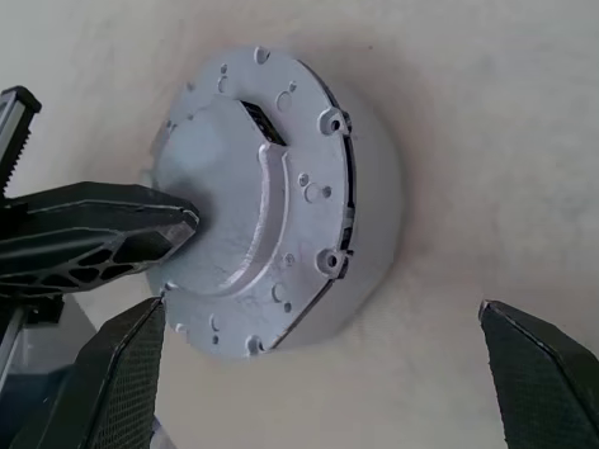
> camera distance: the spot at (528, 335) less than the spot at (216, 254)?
yes
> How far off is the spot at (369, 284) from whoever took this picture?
146 mm
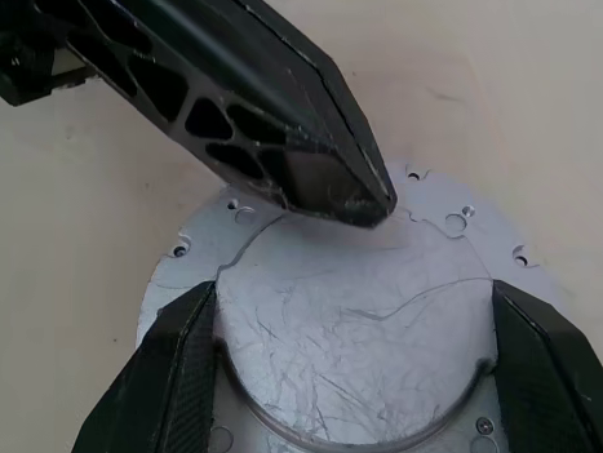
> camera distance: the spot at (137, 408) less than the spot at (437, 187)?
yes
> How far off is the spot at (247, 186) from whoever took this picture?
94 mm
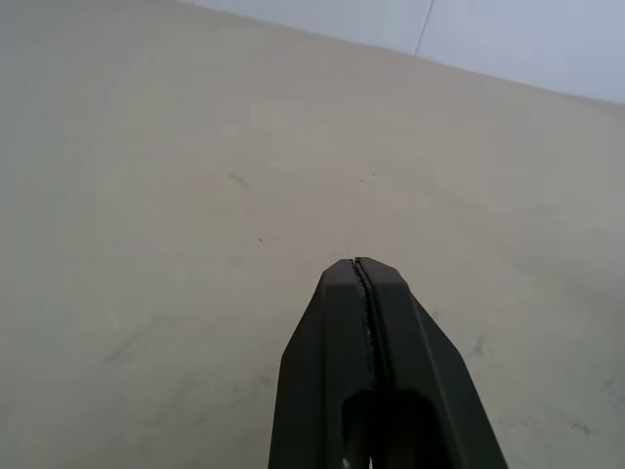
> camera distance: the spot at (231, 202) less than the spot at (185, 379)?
no
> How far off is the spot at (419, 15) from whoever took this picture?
540 mm
